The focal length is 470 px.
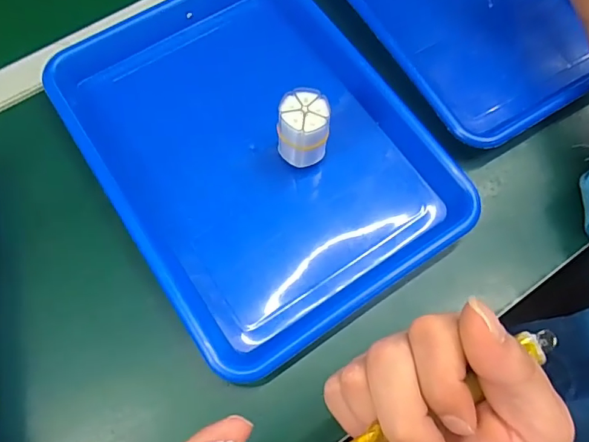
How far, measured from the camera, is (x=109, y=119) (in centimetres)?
41.3

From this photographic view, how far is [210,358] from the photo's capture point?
0.33 meters

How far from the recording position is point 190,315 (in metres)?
0.34

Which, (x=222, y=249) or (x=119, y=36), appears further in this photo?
(x=119, y=36)

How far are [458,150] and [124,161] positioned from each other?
0.983 ft

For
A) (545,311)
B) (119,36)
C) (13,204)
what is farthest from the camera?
(545,311)

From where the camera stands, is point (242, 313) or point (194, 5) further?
point (194, 5)

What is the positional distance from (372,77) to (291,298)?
0.690 feet

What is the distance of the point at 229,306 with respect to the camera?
36.4 centimetres

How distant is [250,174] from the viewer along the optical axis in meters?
0.42

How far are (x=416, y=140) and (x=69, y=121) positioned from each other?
11.69 inches

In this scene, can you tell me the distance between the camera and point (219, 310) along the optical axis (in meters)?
0.36

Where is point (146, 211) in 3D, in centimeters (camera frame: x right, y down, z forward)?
(-11.7, -0.7, 37.4)

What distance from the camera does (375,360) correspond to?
0.20 meters

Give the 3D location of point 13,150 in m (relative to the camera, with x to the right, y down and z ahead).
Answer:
(-0.247, -0.062, 0.413)

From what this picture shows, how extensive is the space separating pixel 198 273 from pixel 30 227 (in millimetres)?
146

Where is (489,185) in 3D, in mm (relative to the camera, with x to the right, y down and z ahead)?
(328, -59, 793)

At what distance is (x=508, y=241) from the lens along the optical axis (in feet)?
2.61

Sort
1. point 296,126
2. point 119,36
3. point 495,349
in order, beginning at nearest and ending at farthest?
point 495,349
point 296,126
point 119,36

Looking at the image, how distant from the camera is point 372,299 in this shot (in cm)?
37.1

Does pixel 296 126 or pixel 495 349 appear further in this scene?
pixel 296 126

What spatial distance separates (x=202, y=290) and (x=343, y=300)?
10.9 cm

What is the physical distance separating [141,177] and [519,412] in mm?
317
